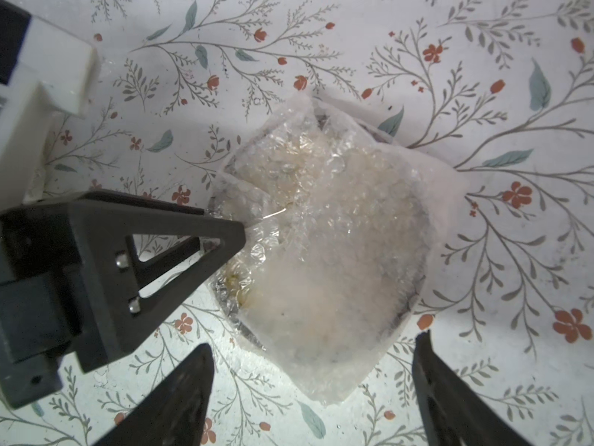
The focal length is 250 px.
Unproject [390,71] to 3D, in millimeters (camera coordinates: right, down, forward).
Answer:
(69, -104, 177)

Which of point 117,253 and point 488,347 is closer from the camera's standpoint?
point 117,253

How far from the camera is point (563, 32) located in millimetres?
148

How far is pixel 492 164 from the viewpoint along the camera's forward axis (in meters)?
0.154

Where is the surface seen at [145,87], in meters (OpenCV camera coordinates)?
(-0.138, -0.117, 0.237)

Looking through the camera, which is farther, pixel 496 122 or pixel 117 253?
pixel 496 122

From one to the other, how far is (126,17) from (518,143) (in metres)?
0.354

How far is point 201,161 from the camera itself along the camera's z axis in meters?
0.214

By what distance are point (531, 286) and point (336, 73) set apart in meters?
0.188

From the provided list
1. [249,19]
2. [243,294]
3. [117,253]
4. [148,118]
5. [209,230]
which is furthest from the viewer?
[148,118]

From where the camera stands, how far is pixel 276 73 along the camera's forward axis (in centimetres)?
20.2

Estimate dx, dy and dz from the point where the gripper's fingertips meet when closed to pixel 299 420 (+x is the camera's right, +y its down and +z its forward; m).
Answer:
(-0.005, 0.080, 0.081)

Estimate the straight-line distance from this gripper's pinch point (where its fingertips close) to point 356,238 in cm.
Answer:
7.4

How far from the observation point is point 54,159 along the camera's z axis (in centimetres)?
26.1

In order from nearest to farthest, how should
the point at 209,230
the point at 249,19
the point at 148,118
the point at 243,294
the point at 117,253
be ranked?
the point at 117,253
the point at 209,230
the point at 243,294
the point at 249,19
the point at 148,118

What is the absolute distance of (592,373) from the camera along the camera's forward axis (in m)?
0.132

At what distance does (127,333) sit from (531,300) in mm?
216

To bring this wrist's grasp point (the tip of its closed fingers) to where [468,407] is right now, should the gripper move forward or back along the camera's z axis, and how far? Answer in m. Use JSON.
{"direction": "back", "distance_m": 0.033}

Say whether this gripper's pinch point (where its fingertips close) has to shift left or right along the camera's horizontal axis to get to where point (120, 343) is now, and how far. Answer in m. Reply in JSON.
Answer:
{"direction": "left", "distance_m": 0.078}

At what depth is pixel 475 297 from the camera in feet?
0.496

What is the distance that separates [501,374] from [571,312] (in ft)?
0.173

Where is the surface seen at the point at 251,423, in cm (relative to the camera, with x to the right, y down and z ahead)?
(-3.2, 13.6, 18.6)

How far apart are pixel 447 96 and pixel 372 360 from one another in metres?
0.169

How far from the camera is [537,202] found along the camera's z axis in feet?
0.476

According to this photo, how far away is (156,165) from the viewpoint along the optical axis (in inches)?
8.93

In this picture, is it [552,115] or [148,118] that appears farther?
[148,118]
